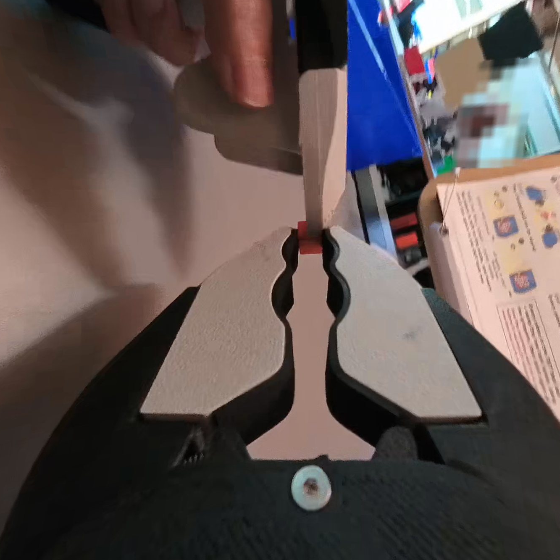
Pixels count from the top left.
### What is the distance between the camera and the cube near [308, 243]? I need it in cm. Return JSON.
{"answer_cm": 13.2}

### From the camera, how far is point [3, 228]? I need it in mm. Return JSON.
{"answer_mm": 120}

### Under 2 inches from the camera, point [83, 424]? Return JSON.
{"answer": false}

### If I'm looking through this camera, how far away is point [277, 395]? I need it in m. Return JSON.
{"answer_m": 0.074}

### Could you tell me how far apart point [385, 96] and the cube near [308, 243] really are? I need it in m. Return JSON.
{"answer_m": 0.241}

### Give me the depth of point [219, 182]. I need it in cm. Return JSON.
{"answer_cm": 21.8}

